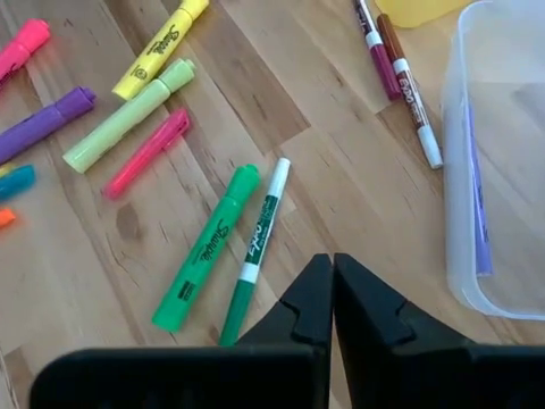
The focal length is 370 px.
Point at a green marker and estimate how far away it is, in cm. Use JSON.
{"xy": [191, 278], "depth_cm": 23.3}
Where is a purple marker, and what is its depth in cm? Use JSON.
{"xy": [26, 134], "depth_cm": 28.1}
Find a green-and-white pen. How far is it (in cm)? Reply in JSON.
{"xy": [243, 293], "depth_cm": 23.3}
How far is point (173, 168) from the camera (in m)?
0.276
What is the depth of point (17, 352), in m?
0.243
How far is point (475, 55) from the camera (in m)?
0.268
